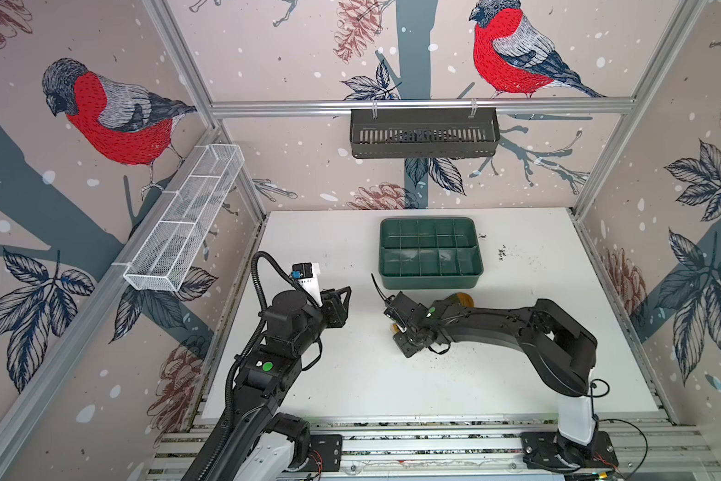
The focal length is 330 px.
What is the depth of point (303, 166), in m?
1.120
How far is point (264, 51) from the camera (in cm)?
86.0
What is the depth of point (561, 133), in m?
1.033
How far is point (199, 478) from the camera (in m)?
0.422
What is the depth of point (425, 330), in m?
0.659
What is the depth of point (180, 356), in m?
0.837
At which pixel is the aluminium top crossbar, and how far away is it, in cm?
(220, 108), 93.8 cm
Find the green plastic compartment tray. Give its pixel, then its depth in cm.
(416, 253), 108.8 cm
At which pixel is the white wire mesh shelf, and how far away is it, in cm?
(180, 217), 78.7 cm
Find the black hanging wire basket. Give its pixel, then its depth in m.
(376, 133), 0.952 m
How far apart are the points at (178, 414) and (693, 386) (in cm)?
123.0
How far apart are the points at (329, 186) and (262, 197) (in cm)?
25.4
